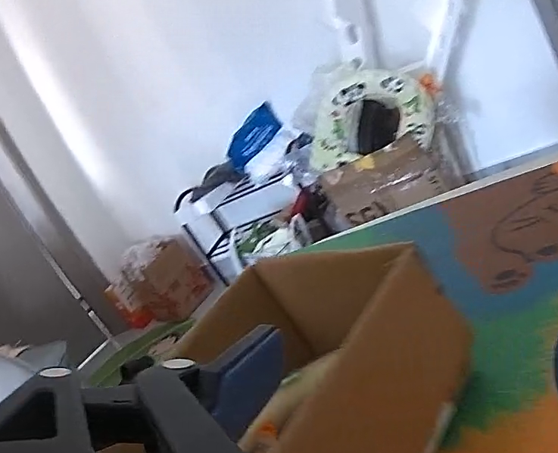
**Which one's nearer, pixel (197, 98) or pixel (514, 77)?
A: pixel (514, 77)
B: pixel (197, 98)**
A

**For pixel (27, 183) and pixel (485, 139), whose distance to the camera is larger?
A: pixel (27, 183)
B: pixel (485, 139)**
A

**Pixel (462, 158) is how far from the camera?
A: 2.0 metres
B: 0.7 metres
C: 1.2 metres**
A

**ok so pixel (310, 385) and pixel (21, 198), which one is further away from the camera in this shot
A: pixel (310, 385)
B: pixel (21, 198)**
B

